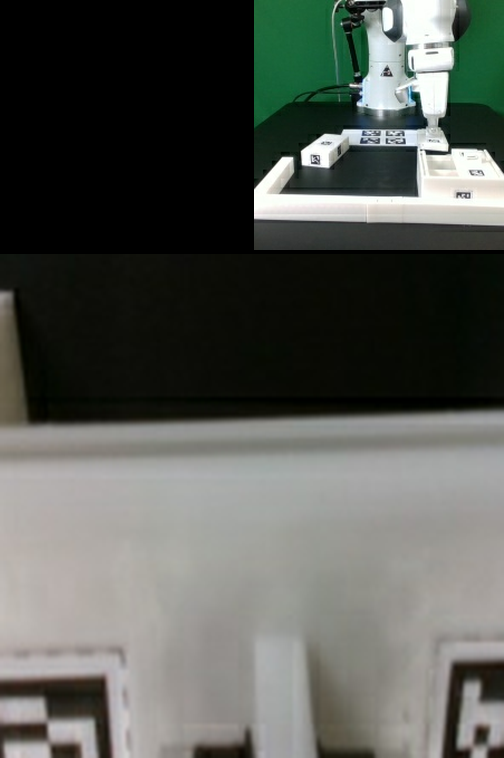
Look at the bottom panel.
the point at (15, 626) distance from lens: 105 mm
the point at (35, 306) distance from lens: 135 mm
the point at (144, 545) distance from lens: 101 mm
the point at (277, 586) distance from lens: 103 mm
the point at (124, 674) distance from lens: 108 mm
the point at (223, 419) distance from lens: 140 mm
